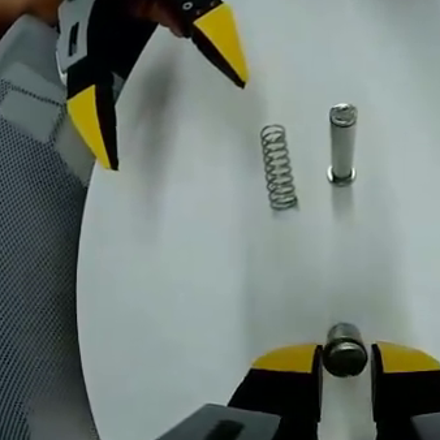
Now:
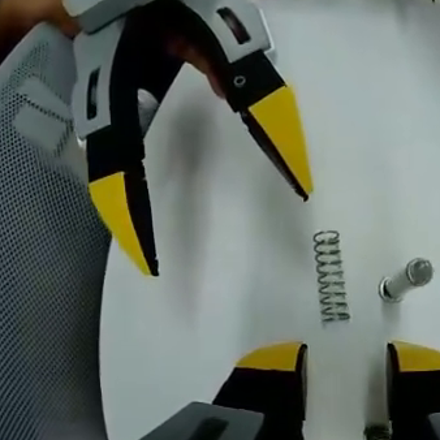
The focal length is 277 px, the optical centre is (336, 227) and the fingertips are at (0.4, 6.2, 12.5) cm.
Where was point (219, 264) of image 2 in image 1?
[179, 176]
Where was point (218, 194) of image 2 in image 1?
[180, 124]
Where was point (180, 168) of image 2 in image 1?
[149, 113]
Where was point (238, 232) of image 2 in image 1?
[197, 147]
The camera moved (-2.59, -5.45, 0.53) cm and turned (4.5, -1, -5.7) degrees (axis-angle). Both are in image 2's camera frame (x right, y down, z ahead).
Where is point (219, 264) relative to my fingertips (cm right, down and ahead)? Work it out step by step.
Same point in image 1: (179, 176)
Lens distortion: too large to triangulate
Estimated depth ≈ 16.2 cm
Right of the camera ≈ -7.4 cm
Down from the camera ≈ 2.4 cm
Offset = (right, down, depth) - fingertips = (-7.4, 2.4, 16.2) - (0.4, 6.2, 12.5) = (-7.8, -3.8, 3.7) cm
Between the fingers? no
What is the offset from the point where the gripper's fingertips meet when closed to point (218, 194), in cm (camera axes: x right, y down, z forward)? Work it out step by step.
Same point in image 1: (180, 124)
Lens distortion: too large to triangulate
Estimated depth ≈ 18.0 cm
Right of the camera ≈ -8.3 cm
Down from the camera ≈ -2.3 cm
Offset = (right, down, depth) - fingertips = (-8.3, -2.3, 18.0) - (0.4, 6.2, 12.5) = (-8.7, -8.5, 5.5) cm
Between the fingers? no
